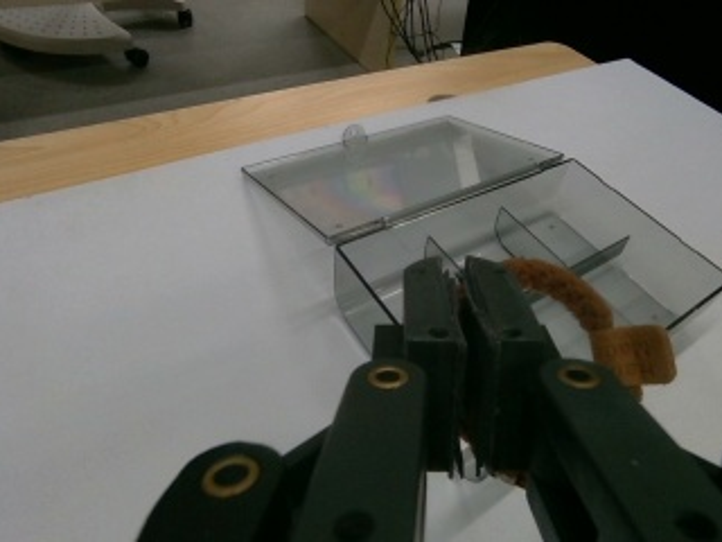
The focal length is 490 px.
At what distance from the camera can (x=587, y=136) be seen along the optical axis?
1.375ft

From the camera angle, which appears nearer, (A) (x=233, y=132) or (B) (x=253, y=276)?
(B) (x=253, y=276)

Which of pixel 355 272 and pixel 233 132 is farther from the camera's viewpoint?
pixel 233 132

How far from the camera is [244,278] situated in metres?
0.28

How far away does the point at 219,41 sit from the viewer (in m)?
1.84

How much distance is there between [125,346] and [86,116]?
1.46 metres

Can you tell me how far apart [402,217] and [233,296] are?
0.328ft

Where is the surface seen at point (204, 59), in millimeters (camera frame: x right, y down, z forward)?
(-536, -728, 1737)

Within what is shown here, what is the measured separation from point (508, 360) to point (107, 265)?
25.7cm

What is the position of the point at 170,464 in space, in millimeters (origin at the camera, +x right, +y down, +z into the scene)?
(-78, 80, 209)

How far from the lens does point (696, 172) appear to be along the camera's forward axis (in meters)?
0.40

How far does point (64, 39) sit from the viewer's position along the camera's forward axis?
1.53m

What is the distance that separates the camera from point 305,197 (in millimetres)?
288

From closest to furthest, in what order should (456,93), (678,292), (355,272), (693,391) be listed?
(355,272) < (693,391) < (678,292) < (456,93)

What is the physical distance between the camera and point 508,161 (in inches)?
12.31

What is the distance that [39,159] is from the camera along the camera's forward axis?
362mm

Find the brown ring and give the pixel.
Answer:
(578, 301)

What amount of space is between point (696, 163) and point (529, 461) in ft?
1.46
